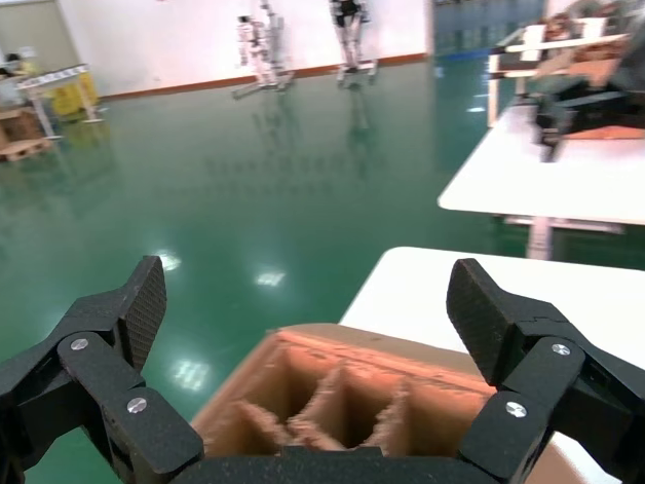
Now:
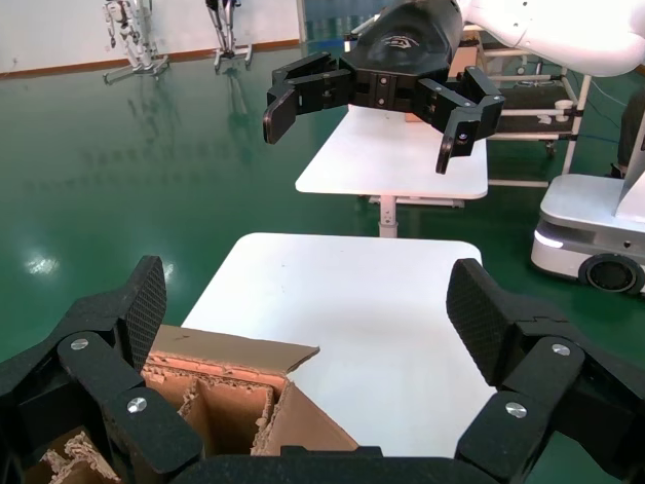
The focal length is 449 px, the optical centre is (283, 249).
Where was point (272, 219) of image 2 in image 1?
[394, 234]
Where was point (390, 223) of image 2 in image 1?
[543, 246]
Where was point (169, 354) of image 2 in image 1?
[375, 352]
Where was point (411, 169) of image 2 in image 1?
[572, 188]
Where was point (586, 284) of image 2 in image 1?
out of view
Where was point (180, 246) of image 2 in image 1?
[302, 255]
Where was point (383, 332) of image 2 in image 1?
hidden
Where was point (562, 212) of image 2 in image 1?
out of view
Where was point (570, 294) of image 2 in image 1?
out of view
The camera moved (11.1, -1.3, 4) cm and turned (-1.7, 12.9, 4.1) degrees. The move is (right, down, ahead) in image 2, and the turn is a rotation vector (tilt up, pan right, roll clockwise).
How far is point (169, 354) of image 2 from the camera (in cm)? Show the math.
Same point in image 1: (375, 352)
Lens distortion: small
Without the rotation = (375, 352) rotated by (1.7, -12.9, -4.1) degrees = (279, 333)
Shift in x = 279 − 169 = 110 px
Pixels from centre = 279 − 283 = -4 px
Depth = (focal length × move right − pixels from centre × move ahead) / shift = (449 × 11.1 − (-4) × 4) / 110 = (4983.9 − (-16)) / 110 = 4999.9 / 110 = 45.5 cm
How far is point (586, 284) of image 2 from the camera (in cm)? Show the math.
Same point in image 1: out of view, so can't triangulate
Depth ≈ 188.2 cm
